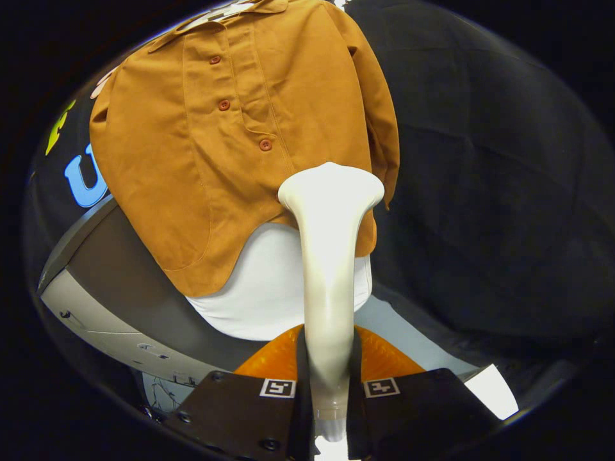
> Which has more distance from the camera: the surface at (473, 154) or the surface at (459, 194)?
the surface at (459, 194)
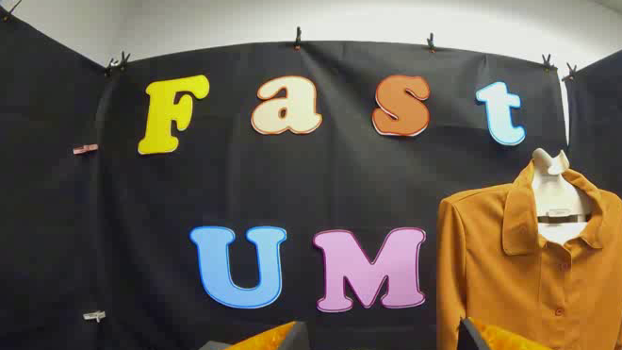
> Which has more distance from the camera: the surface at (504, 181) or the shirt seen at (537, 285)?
the surface at (504, 181)
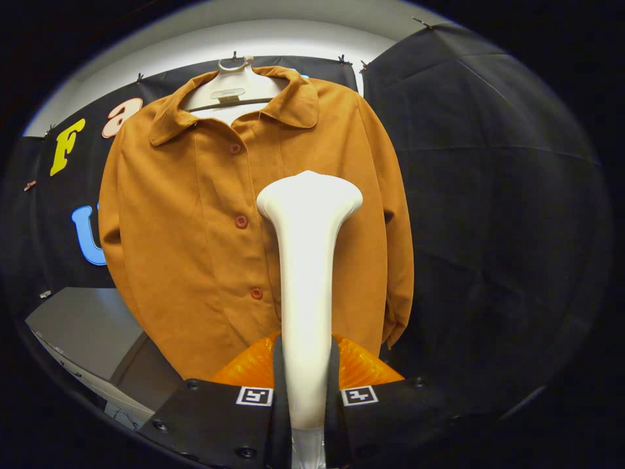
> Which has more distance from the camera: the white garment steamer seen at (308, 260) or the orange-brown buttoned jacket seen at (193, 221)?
the orange-brown buttoned jacket
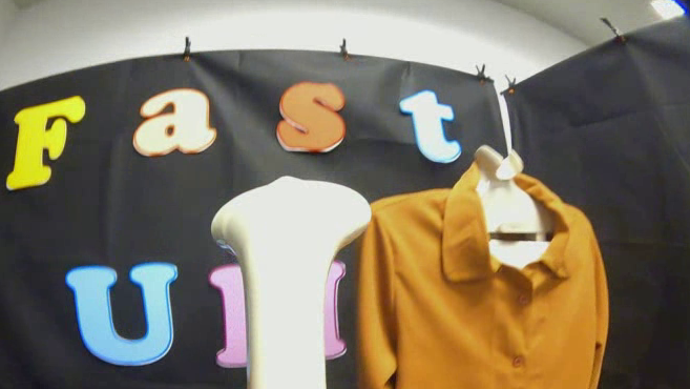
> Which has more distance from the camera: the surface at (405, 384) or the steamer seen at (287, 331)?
the surface at (405, 384)
